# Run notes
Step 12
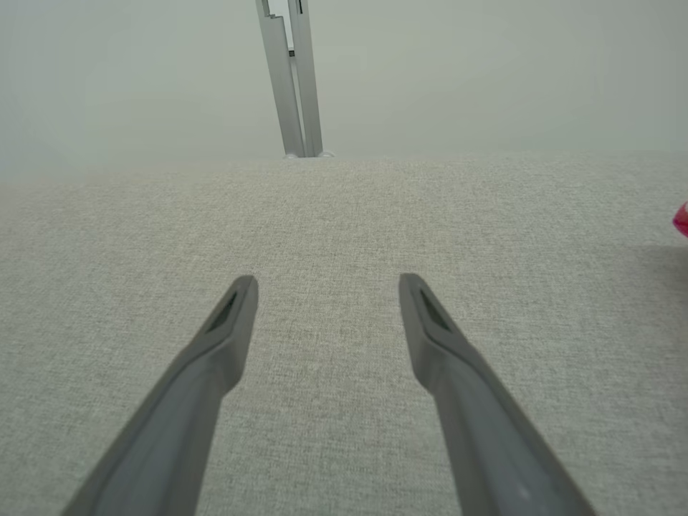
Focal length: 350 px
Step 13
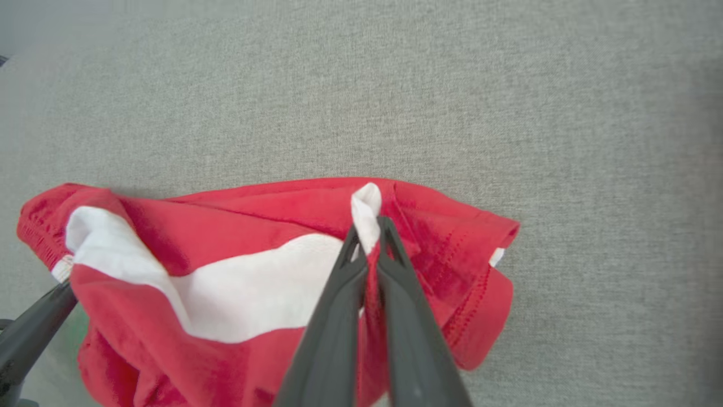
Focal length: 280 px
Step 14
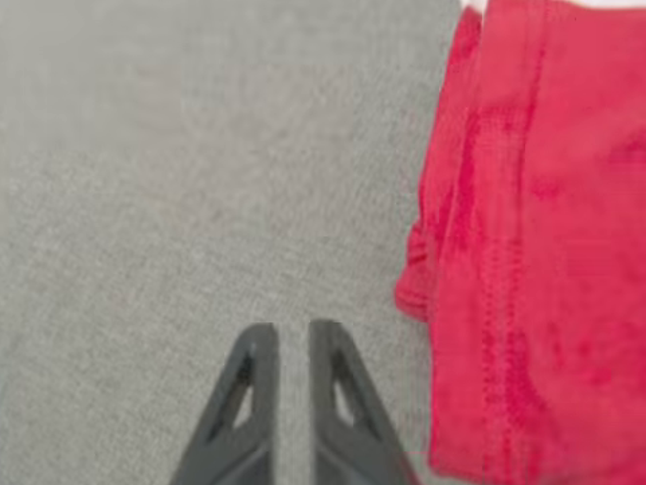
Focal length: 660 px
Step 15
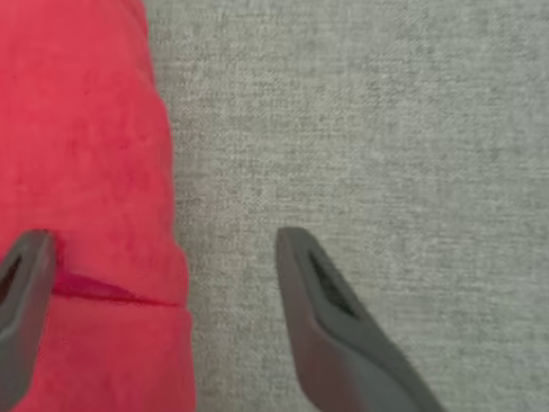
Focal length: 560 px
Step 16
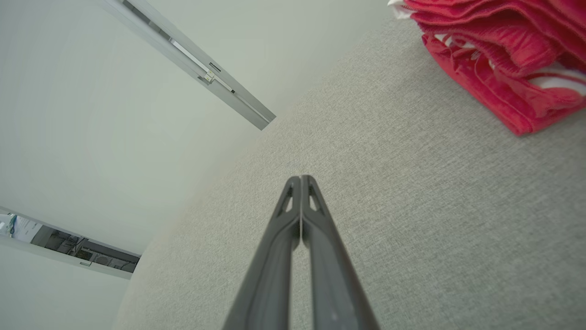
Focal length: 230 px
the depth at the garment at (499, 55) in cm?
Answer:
13.2
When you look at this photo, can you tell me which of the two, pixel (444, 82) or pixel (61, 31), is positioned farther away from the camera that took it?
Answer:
pixel (61, 31)
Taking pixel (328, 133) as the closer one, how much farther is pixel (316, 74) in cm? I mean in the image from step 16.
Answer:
42.7
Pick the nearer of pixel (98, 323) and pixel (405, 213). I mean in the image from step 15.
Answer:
pixel (98, 323)
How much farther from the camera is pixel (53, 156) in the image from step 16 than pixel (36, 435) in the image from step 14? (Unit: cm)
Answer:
51.4
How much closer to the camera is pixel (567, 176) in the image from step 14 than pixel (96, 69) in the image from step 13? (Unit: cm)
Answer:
9.2
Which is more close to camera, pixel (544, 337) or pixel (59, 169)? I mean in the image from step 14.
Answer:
pixel (544, 337)
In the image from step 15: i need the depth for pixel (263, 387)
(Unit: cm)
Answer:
13.1
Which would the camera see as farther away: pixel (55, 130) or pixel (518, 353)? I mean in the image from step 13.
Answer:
pixel (55, 130)
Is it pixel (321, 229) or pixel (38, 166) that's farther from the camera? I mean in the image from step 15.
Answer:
pixel (321, 229)
